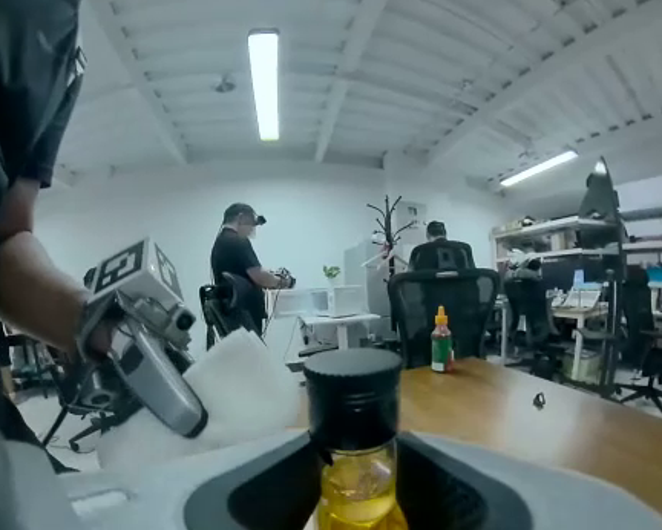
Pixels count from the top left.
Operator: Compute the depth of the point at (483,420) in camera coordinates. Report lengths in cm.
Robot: 28.9
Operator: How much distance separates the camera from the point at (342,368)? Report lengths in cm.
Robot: 7.6
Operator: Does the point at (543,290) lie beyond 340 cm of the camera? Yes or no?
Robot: no
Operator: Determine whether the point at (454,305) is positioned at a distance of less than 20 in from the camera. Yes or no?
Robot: no
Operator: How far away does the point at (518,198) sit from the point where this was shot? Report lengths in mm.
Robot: 3445
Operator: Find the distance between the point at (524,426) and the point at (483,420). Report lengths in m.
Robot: 0.073
